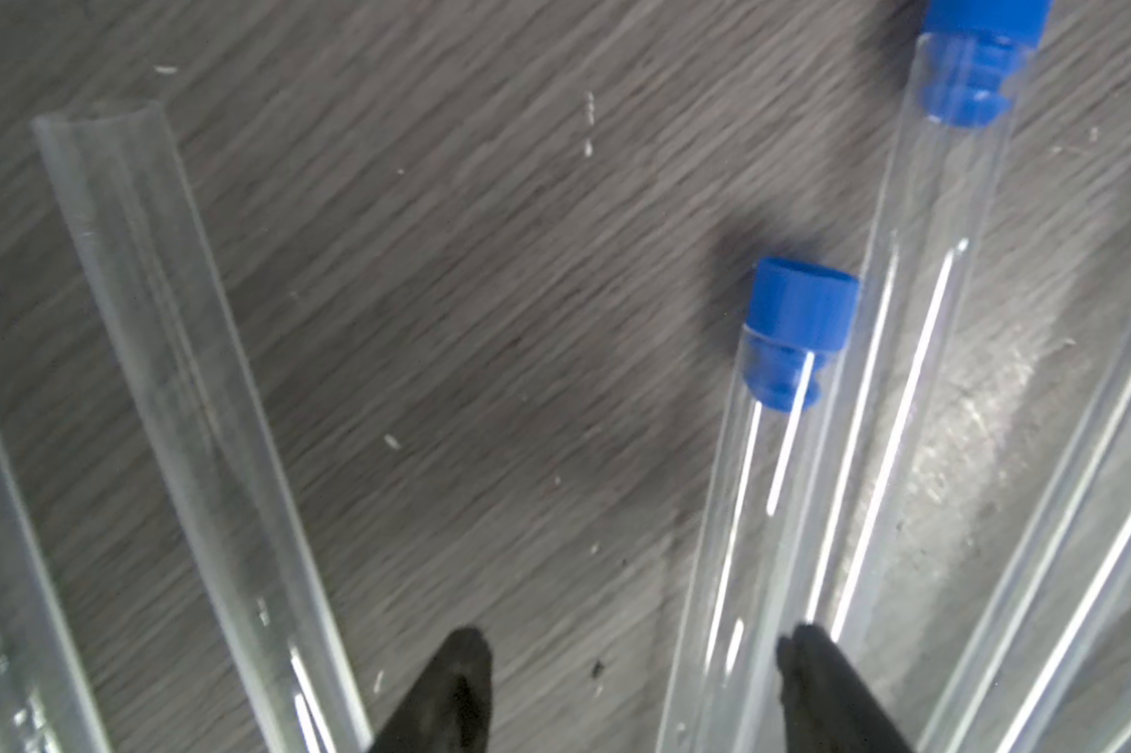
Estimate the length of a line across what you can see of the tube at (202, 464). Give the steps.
Physical span ≈ 1.9 cm
Edge pixels: (164, 478), (272, 440)
Span in pixels = √((272 - 164)² + (478 - 440)²) = 114 px
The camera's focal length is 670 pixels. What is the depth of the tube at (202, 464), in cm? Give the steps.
Depth = focal length × physical span / span in pixels = 670 × 1.9 / 114 = 11.2 cm
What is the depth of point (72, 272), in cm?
10.5
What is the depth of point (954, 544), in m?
0.118
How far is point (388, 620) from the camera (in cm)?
11.7
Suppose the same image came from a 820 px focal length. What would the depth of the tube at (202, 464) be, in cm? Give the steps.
Depth = focal length × physical span / span in pixels = 820 × 1.9 / 114 = 13.7 cm
